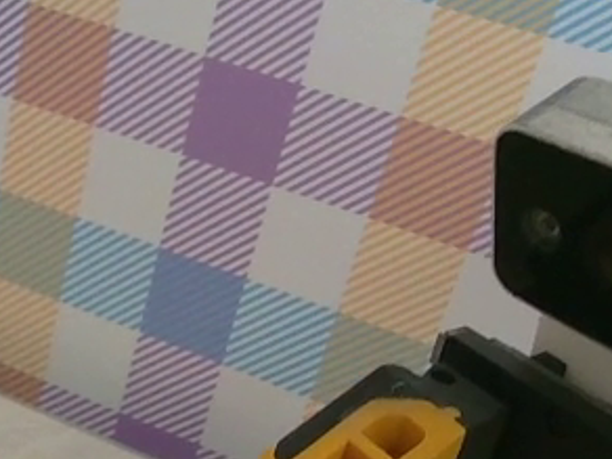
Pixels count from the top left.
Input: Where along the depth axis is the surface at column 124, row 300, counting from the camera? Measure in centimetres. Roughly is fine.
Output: 78
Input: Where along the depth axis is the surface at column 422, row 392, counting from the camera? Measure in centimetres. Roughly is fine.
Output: 17
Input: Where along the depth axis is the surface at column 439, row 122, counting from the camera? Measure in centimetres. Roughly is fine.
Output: 69
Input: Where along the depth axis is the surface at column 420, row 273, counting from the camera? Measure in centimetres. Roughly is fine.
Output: 71
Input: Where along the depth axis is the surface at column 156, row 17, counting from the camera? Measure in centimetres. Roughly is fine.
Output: 73
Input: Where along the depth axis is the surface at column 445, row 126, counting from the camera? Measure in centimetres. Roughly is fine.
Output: 68
